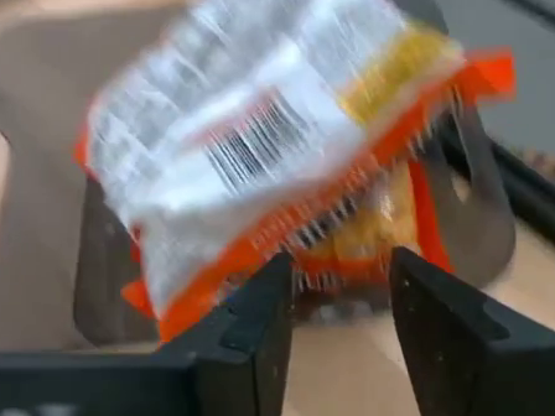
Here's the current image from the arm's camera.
Prompt: How far back from the lens is pixel (388, 347)? Give it in centimeters.
Response: 17.8 cm

Prompt: Please tell me the depth of pixel (428, 406) as seen from the camera. Give it in centimeters.
Response: 7.8 cm

Prompt: Can you tell me which is farther away, pixel (307, 328) or pixel (442, 276)?
Response: Pixel (307, 328)

